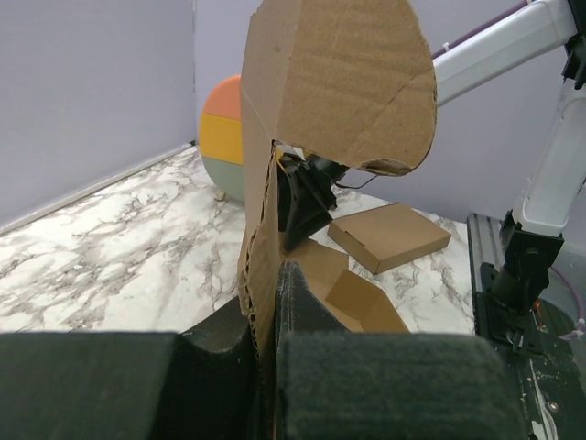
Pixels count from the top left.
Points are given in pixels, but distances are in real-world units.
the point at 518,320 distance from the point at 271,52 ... 585 millimetres
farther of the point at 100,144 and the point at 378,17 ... the point at 100,144
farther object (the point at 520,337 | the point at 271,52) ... the point at 520,337
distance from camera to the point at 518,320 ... 538 millimetres
